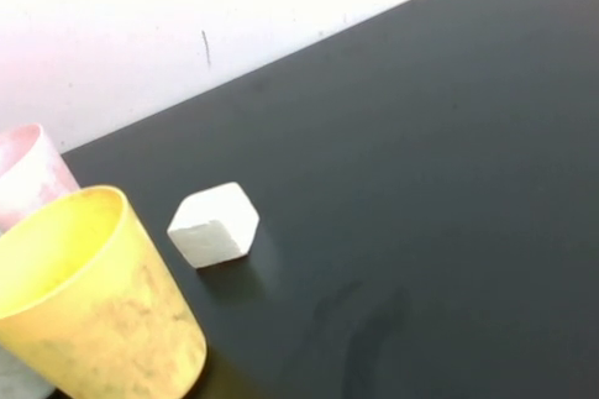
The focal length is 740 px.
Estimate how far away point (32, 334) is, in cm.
23.4
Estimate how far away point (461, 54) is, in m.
0.372
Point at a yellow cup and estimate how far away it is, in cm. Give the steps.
Pixel: (90, 308)
Edges: (21, 359), (168, 272)
Span in pixels = √((168 − 21)² + (359 − 272)²) = 171 px
Real span ≈ 5.6 cm
Distance from the camera = focal length × real span / span in pixels = 740 × 5.6 / 171 = 24.2 cm
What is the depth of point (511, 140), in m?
0.306
